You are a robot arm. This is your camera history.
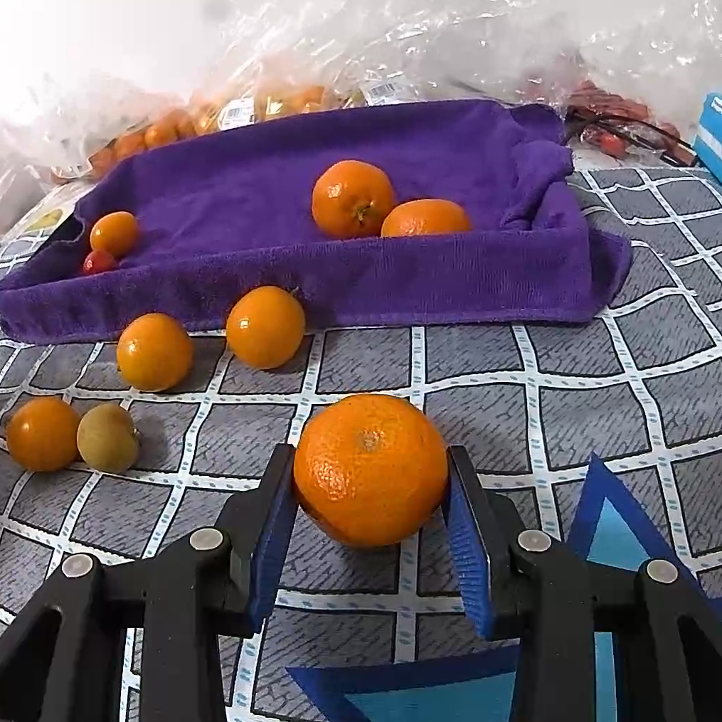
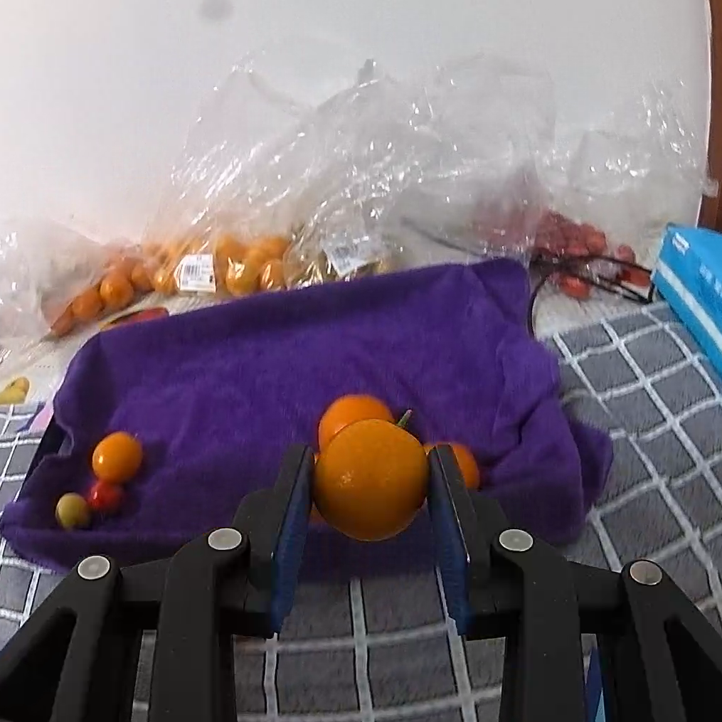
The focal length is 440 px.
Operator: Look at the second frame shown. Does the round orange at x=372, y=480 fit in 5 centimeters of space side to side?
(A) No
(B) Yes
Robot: B
